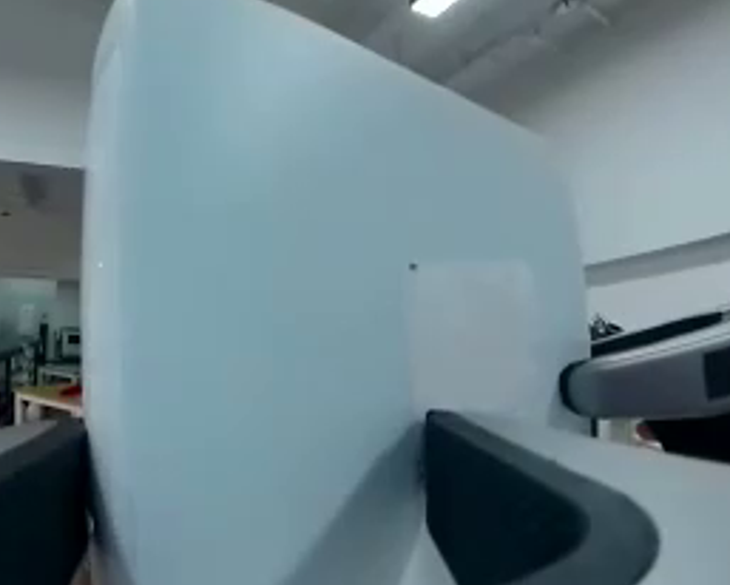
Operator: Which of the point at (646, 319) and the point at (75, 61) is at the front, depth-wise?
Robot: the point at (75, 61)
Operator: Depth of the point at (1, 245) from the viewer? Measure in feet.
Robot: roughly 14.7 ft
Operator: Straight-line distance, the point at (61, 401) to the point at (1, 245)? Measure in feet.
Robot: roughly 12.5 ft
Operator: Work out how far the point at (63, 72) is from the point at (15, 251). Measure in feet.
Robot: roughly 13.0 ft
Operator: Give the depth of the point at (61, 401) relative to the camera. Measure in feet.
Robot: roughly 7.9 ft
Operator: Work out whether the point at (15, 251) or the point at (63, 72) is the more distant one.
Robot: the point at (15, 251)
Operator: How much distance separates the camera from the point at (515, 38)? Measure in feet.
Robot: roughly 9.7 ft
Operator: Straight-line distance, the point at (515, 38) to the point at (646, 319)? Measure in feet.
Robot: roughly 7.4 ft
